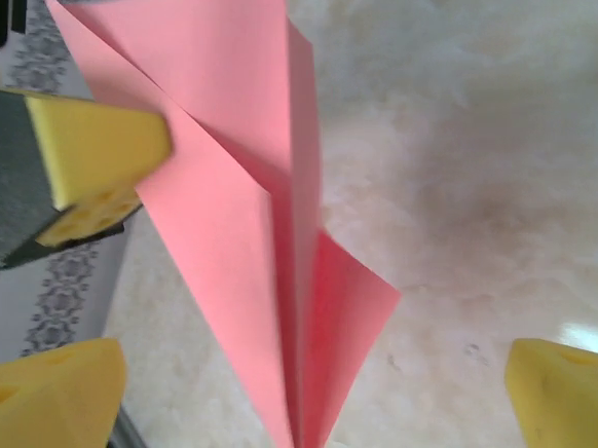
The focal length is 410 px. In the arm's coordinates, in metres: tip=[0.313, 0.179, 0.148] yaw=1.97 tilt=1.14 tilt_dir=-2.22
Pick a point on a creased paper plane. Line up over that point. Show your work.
Creased paper plane: at (237, 201)
Going straight down, the gripper lands at: (545, 378)
Error right in the picture ≈ -0.026 m
Error up in the picture ≈ 0.047 m
Picture right, in the arm's axes = (cos(yaw), sin(yaw)) = (cos(1.97), sin(1.97)) = (-0.389, 0.921)
Picture up, in the arm's axes = (-sin(yaw), cos(yaw)) = (-0.921, -0.389)
Move = error right × picture right + error up × picture up = -0.026 × (-0.389, 0.921) + 0.047 × (-0.921, -0.389) = (-0.033, -0.042) m
Goal = tip + move = (0.313, 0.179) + (-0.033, -0.042) = (0.280, 0.137) m
Distance to move = √((-0.033)² + (-0.042)²) = 0.053 m
Already lined up (within 0.02 m)? 0.053 ≥ 0.02, so no
